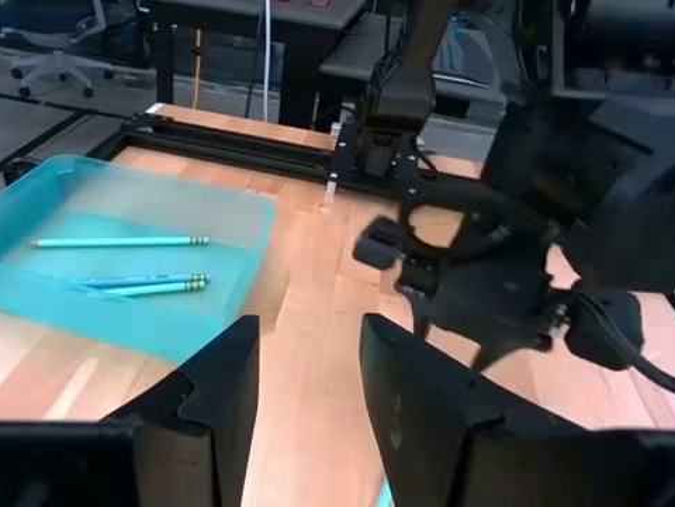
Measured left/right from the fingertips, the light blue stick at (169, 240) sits 12.5 centimetres left.
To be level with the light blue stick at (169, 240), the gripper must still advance 38.6 centimetres.
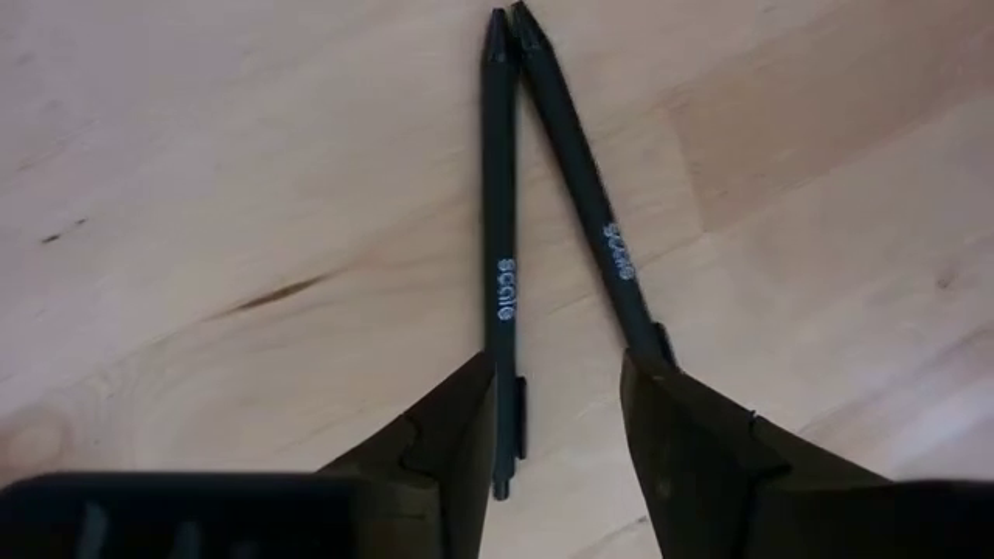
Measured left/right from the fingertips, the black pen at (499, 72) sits 1.1 centimetres left.
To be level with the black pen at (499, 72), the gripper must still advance 5.4 centimetres.
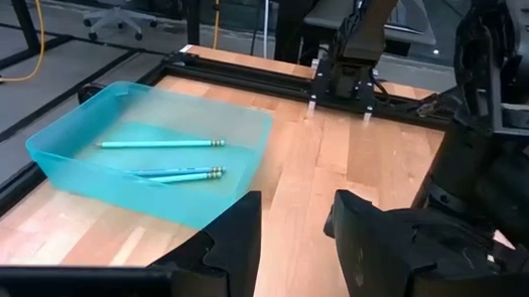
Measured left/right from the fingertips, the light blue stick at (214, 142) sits 9.9 centimetres left.
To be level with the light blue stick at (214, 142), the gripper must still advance 39.0 centimetres.
